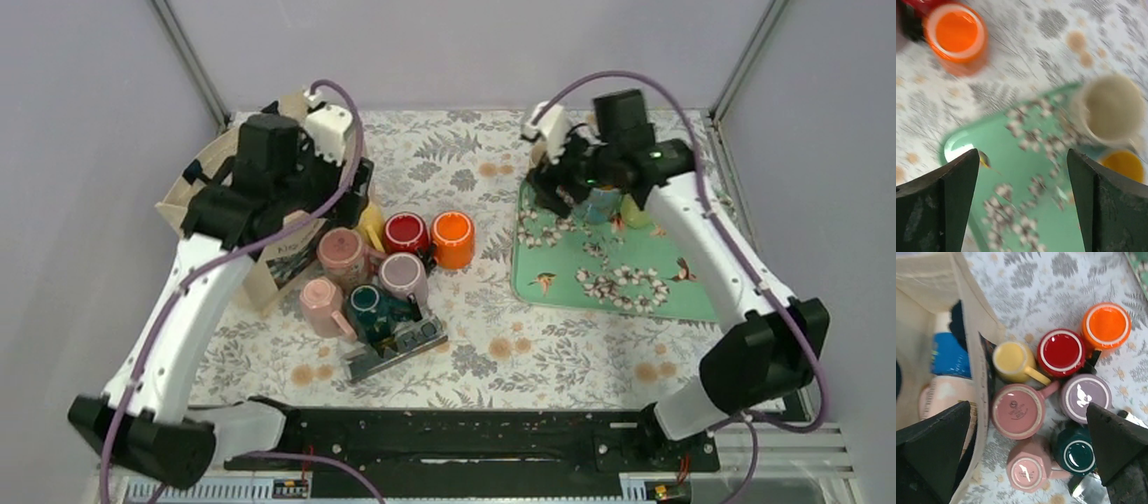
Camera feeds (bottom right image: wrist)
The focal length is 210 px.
If you measured from the camera, would point (931, 450) or point (1017, 352) be closer?
[a] point (1017, 352) [b] point (931, 450)
-> b
How far off is point (1035, 322) from whoever took this picture?
[a] 27 cm [b] 10 cm [c] 44 cm [d] 16 cm
-> c
distance camera point (963, 416)
[a] 14 cm [b] 57 cm [c] 28 cm [d] 118 cm
-> a
Is point (1021, 453) out past 20 cm from the camera?
[a] Yes [b] No
-> a
From where this photo was taken, how far away is point (915, 317)?
[a] 63 cm [b] 36 cm
-> b
I'd like the distance from the camera to point (971, 340).
[a] 7 cm [b] 12 cm [c] 33 cm [d] 20 cm
-> d
